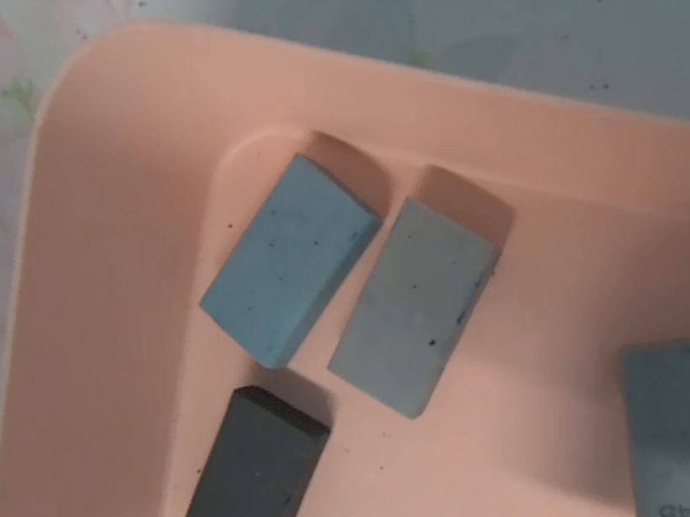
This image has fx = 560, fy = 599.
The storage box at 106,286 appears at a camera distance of 15.5 centimetres.
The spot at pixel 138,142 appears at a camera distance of 15.2 centimetres.
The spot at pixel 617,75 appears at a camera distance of 13.0 centimetres.
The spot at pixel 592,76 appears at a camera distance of 13.3 centimetres.
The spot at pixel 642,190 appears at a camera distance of 11.7 centimetres.
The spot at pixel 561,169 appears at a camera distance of 12.3 centimetres.
